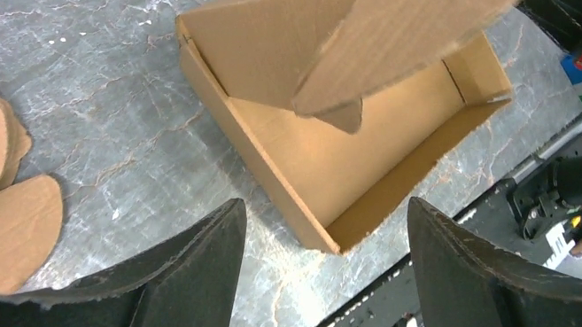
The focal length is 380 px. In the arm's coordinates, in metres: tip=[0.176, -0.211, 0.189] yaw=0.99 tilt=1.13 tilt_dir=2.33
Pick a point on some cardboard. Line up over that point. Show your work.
Cardboard: at (4, 237)
Spot straight below the gripper: (230, 220)
Error right in the picture ≈ -0.140 m
Error up in the picture ≈ -0.013 m
Picture right, in the arm's axes = (cos(yaw), sin(yaw)) = (cos(0.99), sin(0.99)) = (0.549, 0.836)
Picture up, in the arm's axes = (-sin(yaw), cos(yaw)) = (-0.836, 0.549)
Move = error right × picture right + error up × picture up = -0.140 × (0.549, 0.836) + (-0.013) × (-0.836, 0.549) = (-0.066, -0.124) m
Target = tip + move = (0.176, -0.211) + (-0.066, -0.124) = (0.110, -0.335) m
Length of the move = √((-0.066)² + (-0.124)²) = 0.140 m
Lined up before moving (within 0.02 m)? 0.140 ≥ 0.02, so no
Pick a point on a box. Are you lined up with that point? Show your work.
Box: at (344, 71)
Spot straight below the gripper: (230, 220)
Error right in the picture ≈ -0.020 m (measured parallel to the ground, though from here the point appears right of the landing spot)
Error up in the picture ≈ 0.030 m
Picture right, in the arm's axes = (cos(yaw), sin(yaw)) = (cos(0.99), sin(0.99)) = (0.549, 0.836)
Picture up, in the arm's axes = (-sin(yaw), cos(yaw)) = (-0.836, 0.549)
Move = error right × picture right + error up × picture up = -0.020 × (0.549, 0.836) + 0.030 × (-0.836, 0.549) = (-0.036, 0.000) m
Target = tip + move = (0.176, -0.211) + (-0.036, 0.000) = (0.140, -0.211) m
Length of the move = √((-0.036)² + 0.000²) = 0.036 m
Lined up (within 0.02 m)? 0.036 ≥ 0.02, so no
